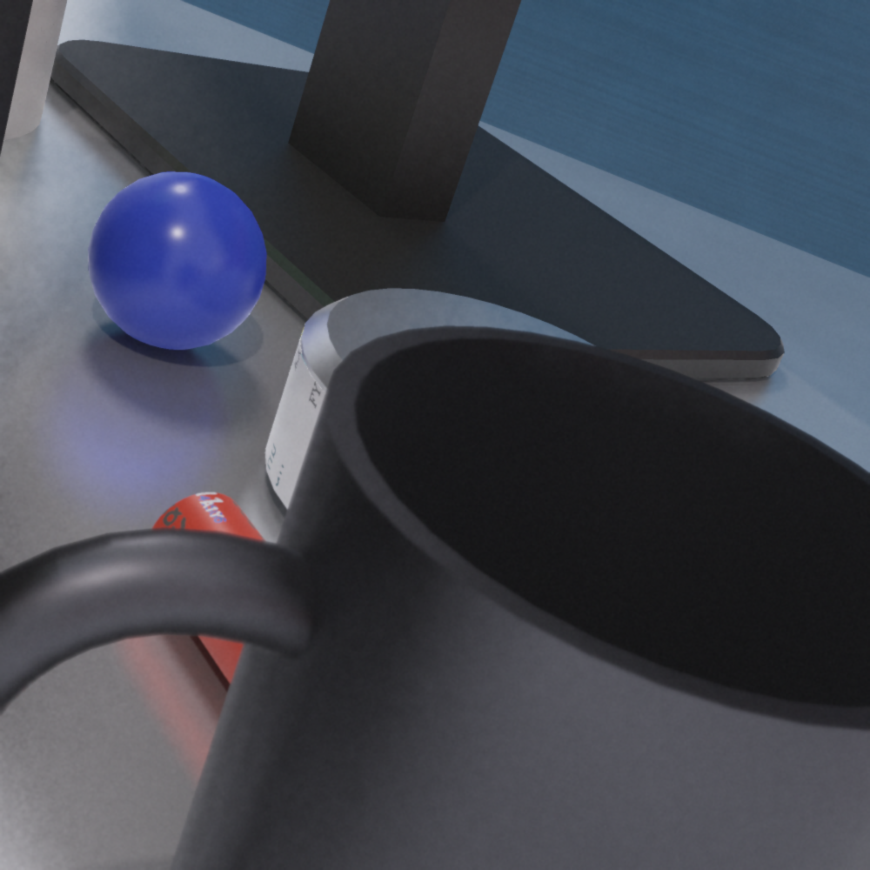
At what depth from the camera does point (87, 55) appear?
0.506 meters

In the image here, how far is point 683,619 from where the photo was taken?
0.650 feet

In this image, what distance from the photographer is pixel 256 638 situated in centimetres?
14.4

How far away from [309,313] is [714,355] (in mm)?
126

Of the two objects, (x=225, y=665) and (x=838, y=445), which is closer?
(x=225, y=665)

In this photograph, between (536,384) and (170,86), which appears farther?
(170,86)

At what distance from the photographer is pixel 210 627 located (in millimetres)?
141

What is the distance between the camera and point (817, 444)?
0.185m

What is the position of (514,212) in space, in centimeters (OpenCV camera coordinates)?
(2.6, -7.3, 50.5)

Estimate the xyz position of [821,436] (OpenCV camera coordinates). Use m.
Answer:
(0.111, 0.000, 0.443)

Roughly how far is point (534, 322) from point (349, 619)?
0.211m

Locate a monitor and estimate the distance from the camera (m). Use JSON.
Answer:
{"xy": [399, 179], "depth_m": 0.453}

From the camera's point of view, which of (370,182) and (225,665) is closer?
(225,665)

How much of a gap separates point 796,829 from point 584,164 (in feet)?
1.714

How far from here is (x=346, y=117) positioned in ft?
1.535

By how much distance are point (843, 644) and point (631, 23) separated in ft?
2.046

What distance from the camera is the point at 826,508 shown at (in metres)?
0.183

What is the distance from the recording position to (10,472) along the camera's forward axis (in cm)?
28.7
